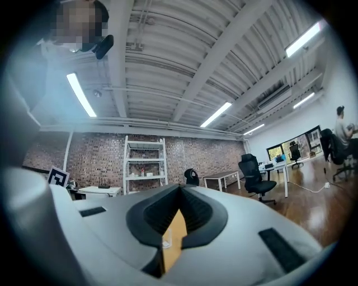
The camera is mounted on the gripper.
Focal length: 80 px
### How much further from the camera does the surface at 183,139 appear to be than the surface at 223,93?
1.12 m.

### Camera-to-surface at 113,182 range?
1.82 m.

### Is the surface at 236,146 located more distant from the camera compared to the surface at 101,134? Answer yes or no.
Yes.

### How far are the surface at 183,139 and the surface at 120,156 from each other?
2.16 m.

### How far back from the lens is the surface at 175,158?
2.78 m.

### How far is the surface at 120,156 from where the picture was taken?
2.14 m.

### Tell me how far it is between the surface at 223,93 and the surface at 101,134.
3.85 m.

